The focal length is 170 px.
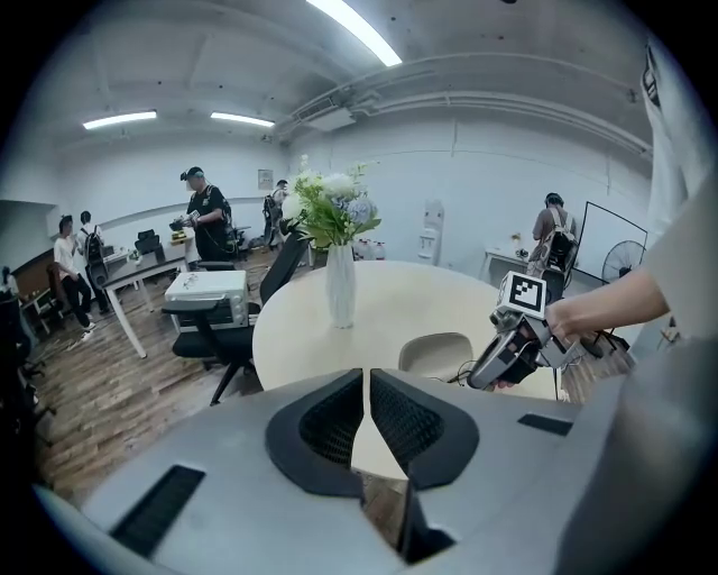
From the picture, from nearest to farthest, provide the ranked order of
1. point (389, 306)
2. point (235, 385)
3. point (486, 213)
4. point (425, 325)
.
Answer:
1. point (425, 325)
2. point (389, 306)
3. point (235, 385)
4. point (486, 213)

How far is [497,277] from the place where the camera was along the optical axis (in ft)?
7.168

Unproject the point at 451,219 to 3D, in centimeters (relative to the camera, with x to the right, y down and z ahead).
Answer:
(137.9, -103.6, 232.0)

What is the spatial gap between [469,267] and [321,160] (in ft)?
12.285

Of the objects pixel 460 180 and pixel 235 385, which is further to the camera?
pixel 460 180

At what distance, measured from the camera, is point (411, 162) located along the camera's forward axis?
2330 mm

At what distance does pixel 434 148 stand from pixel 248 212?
4177mm

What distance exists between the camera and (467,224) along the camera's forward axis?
87.02 inches

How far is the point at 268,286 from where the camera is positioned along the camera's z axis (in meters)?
0.832

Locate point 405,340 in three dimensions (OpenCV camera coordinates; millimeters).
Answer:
(105, 129, 388)

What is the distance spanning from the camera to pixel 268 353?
0.328m

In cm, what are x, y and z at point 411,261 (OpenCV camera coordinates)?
(88.4, -46.3, 292.8)

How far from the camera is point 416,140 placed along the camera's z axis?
2151 millimetres

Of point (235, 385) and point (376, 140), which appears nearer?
point (235, 385)

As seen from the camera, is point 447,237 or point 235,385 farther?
point 447,237

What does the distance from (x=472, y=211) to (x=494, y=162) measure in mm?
799

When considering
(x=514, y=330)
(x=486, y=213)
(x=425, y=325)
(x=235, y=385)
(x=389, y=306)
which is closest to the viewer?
(x=514, y=330)

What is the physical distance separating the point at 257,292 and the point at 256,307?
1.211 m

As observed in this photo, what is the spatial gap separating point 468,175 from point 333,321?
2.807m

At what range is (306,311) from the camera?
0.482m

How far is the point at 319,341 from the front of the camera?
0.373 metres

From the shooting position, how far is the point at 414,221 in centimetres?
265.1

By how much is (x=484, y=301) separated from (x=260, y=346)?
0.758 metres
